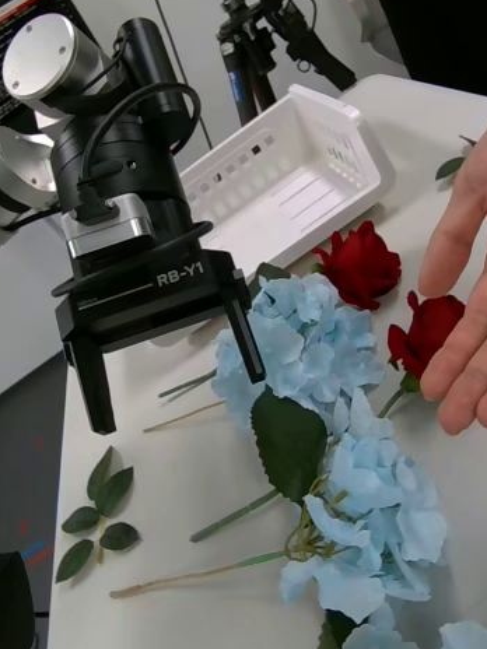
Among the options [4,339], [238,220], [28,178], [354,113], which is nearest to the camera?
[28,178]

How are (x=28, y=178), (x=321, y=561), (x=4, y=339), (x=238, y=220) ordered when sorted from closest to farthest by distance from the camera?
(x=321, y=561) < (x=28, y=178) < (x=238, y=220) < (x=4, y=339)

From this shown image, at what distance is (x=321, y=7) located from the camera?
210.0cm

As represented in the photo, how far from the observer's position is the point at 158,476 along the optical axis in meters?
0.572

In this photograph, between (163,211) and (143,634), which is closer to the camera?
(163,211)

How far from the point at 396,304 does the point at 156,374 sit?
323 mm

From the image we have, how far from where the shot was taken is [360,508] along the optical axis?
1.072ft

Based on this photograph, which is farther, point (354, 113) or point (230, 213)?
point (230, 213)

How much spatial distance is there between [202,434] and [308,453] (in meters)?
0.202

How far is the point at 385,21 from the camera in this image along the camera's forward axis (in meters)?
1.818

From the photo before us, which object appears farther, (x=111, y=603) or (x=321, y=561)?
(x=111, y=603)

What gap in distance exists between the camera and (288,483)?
0.369 metres

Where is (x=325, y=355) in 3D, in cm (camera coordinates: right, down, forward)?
(7.1, 2.7, 47.5)

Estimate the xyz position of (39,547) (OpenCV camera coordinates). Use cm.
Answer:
(-66.4, 72.9, 184.5)

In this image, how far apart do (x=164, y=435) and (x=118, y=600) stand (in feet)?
0.562

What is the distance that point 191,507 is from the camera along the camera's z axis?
1.691ft

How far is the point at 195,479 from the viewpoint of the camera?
0.537m

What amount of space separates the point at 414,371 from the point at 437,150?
0.402 m

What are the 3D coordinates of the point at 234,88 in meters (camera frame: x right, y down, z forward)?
(-0.018, -0.466, 1.064)

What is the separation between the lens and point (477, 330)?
280 millimetres

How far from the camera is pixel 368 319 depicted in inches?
20.72

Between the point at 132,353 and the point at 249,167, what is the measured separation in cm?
34.4

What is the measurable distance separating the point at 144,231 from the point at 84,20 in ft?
6.534
